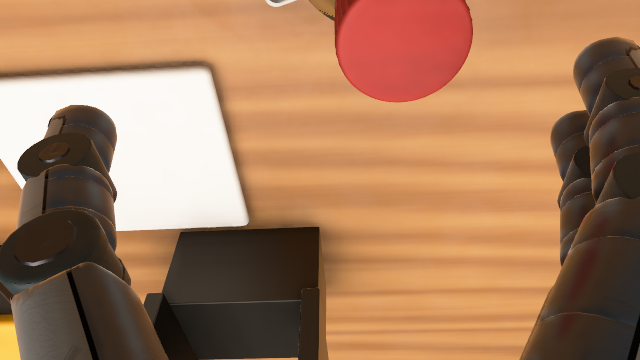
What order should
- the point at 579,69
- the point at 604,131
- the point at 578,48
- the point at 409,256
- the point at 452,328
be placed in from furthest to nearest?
the point at 452,328 → the point at 409,256 → the point at 578,48 → the point at 579,69 → the point at 604,131

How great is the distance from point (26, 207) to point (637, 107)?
11.4 cm

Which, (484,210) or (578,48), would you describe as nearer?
(578,48)

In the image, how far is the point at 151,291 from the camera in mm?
572

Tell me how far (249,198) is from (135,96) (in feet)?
0.485

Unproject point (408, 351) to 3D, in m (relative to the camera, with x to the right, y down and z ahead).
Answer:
(0.127, 0.247, 0.664)

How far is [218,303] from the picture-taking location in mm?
426

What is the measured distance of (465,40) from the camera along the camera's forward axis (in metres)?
0.106

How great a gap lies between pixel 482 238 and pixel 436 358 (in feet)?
0.884

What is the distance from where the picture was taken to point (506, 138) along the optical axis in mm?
405

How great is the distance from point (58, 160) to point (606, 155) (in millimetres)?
106

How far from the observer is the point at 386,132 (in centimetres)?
40.3

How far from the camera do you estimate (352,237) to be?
0.498 meters

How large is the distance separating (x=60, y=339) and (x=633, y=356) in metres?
0.071

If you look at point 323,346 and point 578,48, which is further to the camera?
point 323,346

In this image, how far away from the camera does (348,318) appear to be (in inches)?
23.91

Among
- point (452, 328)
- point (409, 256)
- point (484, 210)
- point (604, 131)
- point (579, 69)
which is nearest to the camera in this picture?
point (604, 131)

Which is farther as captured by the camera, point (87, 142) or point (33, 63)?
point (33, 63)

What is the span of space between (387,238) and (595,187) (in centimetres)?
42.5

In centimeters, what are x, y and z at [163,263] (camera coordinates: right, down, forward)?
(-18.1, 9.6, 53.3)

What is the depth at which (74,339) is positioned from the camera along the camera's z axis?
0.211ft

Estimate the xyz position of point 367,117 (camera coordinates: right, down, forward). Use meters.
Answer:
(0.040, -0.053, 0.392)

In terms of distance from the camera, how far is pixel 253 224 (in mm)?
486
